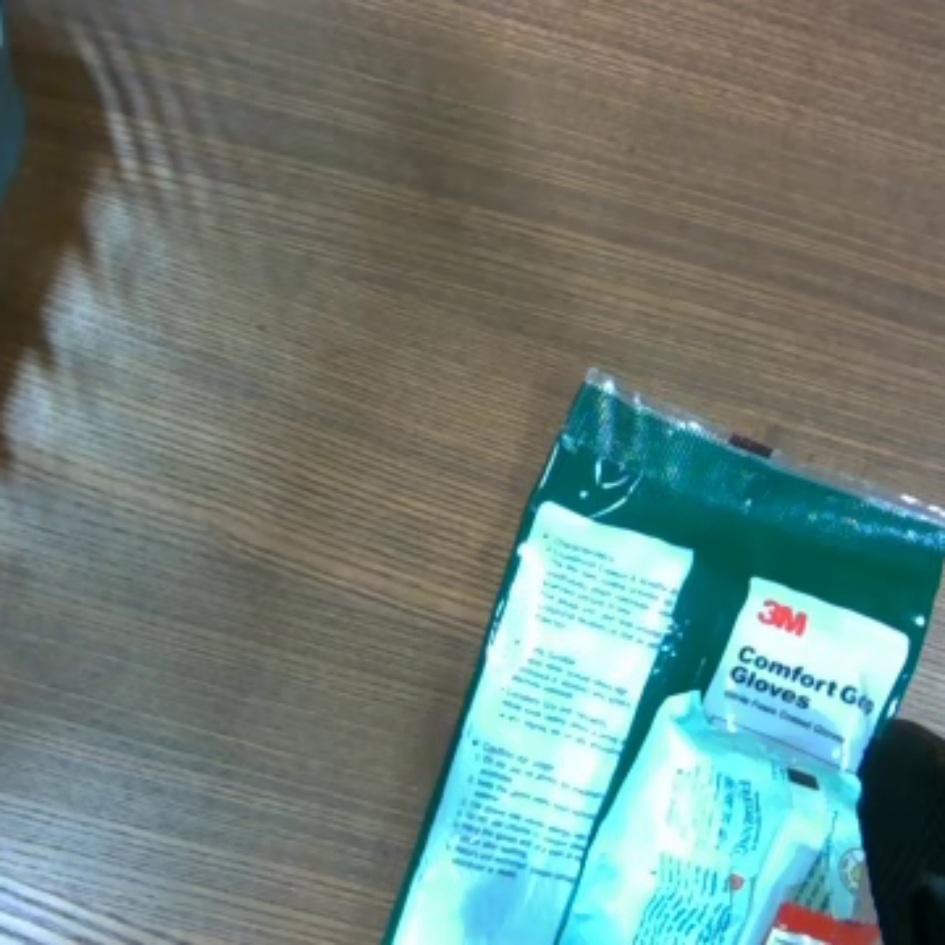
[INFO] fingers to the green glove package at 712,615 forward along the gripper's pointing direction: 15 cm
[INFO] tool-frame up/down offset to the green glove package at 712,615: 9 cm down
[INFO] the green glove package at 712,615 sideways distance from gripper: 9 cm to the right
